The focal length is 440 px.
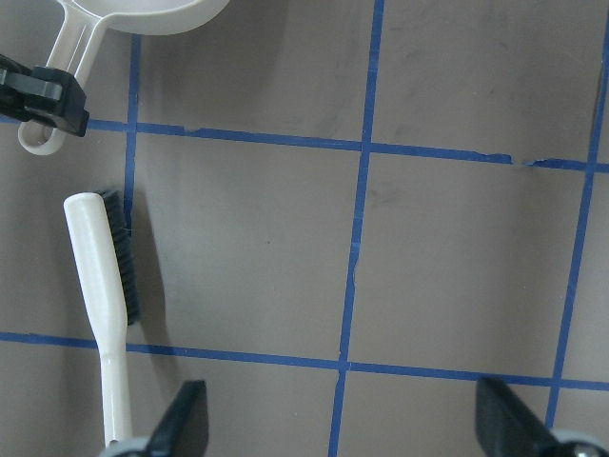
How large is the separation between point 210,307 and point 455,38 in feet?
1.244

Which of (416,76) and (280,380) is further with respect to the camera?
(280,380)

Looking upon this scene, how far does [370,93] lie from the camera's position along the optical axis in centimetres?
45.3

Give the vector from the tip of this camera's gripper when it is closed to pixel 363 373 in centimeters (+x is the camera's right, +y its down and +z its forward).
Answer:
(5.2, 10.1, 32.8)

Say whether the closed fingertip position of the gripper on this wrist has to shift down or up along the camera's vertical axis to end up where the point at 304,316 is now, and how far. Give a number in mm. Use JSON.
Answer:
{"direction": "down", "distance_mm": 37}

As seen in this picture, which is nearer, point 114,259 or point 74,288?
point 114,259

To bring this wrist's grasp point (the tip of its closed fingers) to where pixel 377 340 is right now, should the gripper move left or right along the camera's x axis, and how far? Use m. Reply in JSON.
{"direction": "right", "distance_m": 0.066}

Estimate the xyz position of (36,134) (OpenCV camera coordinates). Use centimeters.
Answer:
(-21.1, -7.5, 34.6)

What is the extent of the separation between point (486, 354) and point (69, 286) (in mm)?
461

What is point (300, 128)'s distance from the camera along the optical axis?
1.503ft

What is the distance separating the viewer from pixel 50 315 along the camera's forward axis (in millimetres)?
483

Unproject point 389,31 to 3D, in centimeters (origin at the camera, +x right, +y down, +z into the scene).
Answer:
(8.5, -20.0, 44.6)

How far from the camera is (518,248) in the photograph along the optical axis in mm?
471

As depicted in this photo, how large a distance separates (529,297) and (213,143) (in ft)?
1.233

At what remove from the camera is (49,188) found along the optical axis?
46.6cm

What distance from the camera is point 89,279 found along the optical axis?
0.419 metres

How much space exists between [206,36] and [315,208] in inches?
8.13

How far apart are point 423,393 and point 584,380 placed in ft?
0.588

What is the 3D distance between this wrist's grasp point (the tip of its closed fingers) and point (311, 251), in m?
0.315

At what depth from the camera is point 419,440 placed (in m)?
0.497

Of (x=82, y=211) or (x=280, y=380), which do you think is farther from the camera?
(x=280, y=380)

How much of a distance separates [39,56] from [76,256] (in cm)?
21.3

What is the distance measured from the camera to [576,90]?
0.452m

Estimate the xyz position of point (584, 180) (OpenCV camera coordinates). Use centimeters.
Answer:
(29.3, -5.2, 46.3)

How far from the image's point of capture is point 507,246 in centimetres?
47.1
